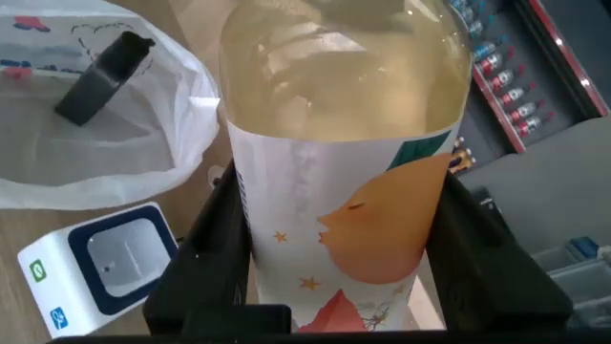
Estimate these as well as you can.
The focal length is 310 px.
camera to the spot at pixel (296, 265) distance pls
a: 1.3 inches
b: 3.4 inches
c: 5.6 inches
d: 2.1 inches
b: 3.4 inches
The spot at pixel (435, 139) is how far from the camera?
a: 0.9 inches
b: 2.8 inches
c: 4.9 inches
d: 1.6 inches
b: 2.8 inches
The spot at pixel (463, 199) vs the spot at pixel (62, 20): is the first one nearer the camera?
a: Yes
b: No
a: Yes
